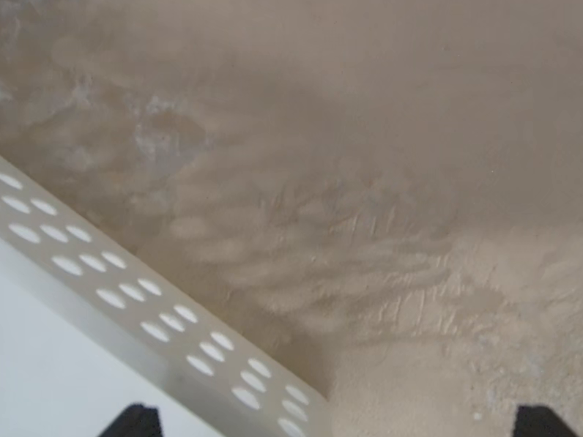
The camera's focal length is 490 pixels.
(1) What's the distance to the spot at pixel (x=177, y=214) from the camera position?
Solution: 197 mm
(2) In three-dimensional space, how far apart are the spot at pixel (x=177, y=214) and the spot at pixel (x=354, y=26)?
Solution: 99 mm
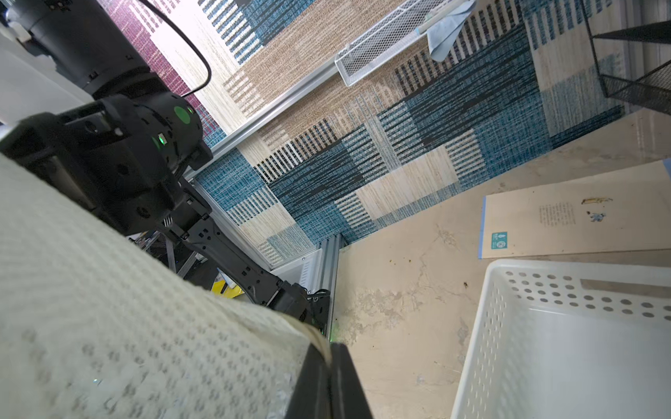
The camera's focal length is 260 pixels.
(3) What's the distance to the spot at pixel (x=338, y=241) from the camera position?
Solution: 809 mm
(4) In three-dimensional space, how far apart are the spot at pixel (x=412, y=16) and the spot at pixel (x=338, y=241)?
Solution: 546 mm
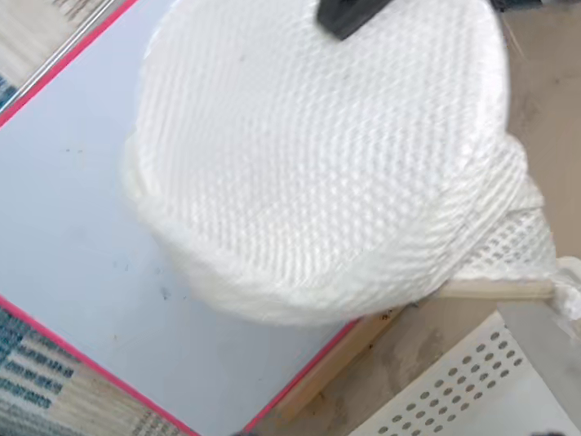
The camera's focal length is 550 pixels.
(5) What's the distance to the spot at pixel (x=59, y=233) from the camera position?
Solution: 474 mm
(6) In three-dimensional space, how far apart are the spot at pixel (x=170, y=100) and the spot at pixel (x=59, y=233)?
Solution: 274 mm
